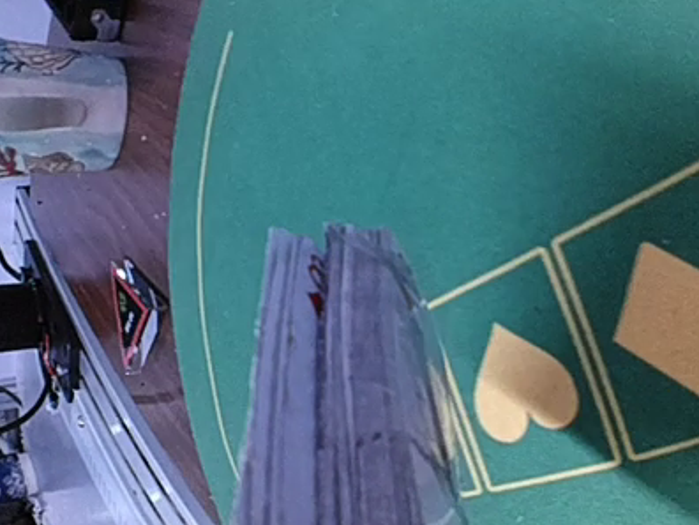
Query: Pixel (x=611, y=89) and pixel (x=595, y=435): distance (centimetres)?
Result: They're about 8.0 cm apart.
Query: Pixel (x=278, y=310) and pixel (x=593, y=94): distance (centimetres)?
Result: They're about 8.8 cm apart.
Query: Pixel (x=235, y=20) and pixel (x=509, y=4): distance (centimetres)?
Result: They're about 14.0 cm apart.
